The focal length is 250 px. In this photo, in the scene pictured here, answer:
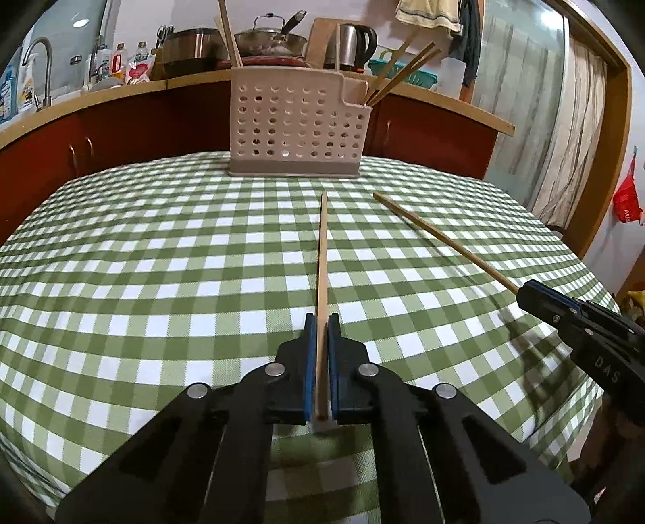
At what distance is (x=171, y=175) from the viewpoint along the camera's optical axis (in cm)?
29.3

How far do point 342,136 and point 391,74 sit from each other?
0.717 metres

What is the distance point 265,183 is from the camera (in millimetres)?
290

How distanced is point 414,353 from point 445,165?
2.237 feet

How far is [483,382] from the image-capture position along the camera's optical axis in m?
0.111

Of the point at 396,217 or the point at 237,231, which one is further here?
the point at 396,217

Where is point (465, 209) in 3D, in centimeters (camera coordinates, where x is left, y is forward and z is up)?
(-20.9, 31.9, 7.4)

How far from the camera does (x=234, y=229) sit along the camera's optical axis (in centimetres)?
20.3

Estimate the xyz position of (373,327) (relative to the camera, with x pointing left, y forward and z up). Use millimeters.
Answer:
(-29, 139, -39)

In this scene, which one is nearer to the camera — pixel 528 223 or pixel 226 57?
pixel 528 223

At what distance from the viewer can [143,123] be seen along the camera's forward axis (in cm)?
55.8

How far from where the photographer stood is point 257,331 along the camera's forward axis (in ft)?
0.417

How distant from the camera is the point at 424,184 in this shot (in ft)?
1.245

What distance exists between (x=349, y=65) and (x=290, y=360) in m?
0.907

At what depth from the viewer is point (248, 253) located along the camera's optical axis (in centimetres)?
18.0

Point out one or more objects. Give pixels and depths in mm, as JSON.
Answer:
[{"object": "checkered tablecloth", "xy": [161, 282], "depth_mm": 142}, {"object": "perforated utensil holder", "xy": [296, 125], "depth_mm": 272}]

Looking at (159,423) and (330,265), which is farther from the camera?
(330,265)

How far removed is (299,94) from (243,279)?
0.750 ft
